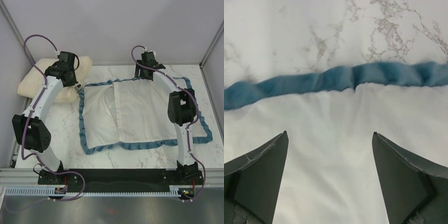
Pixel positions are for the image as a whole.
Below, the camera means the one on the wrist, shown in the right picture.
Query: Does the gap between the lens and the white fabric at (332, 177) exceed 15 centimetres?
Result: yes
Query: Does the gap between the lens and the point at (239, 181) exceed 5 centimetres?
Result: yes
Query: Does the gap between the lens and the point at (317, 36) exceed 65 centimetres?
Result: no
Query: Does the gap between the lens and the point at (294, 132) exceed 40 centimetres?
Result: no
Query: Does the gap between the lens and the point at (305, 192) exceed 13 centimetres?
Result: yes
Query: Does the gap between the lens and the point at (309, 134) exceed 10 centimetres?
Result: yes
